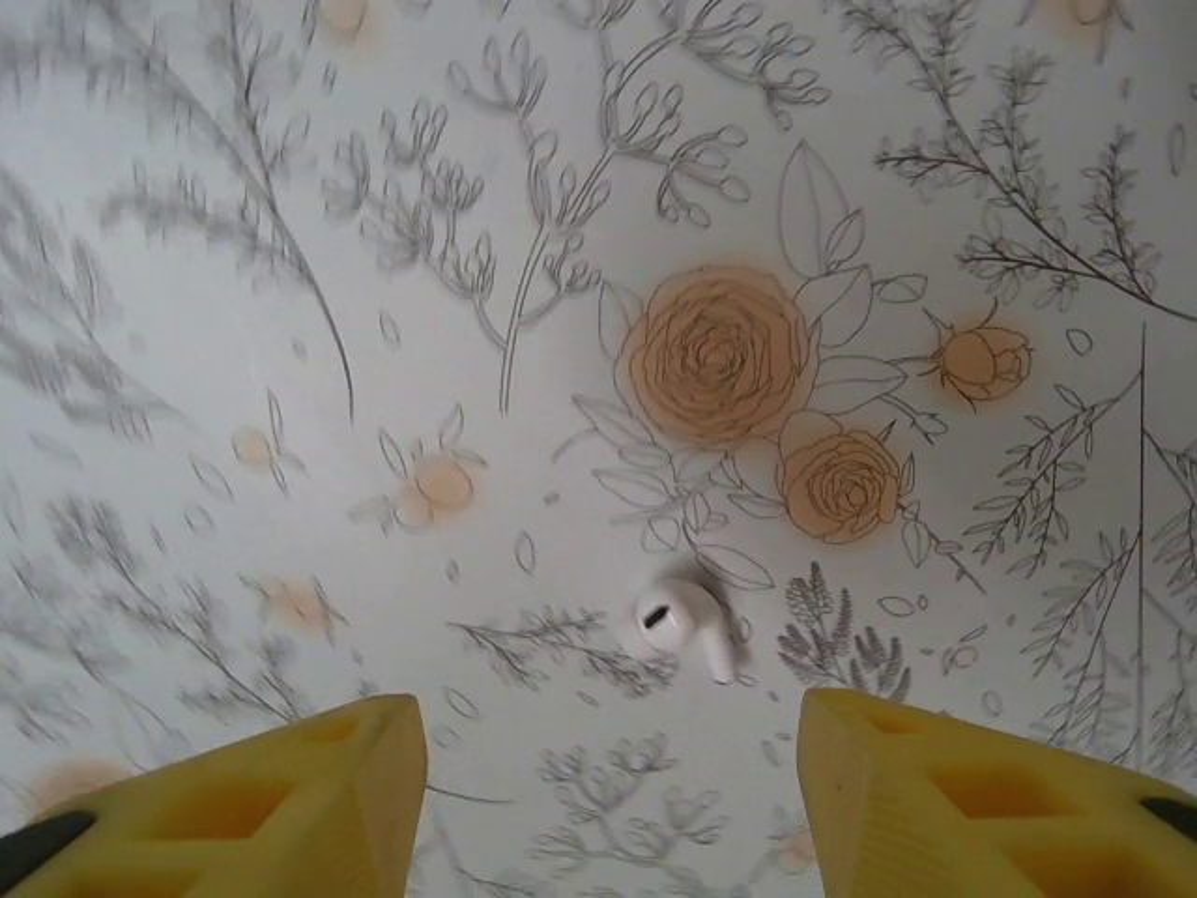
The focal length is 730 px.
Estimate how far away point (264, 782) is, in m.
0.071
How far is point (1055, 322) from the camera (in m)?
0.151
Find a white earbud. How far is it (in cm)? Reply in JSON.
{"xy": [676, 612], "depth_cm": 15.8}
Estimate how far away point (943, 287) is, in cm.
14.9
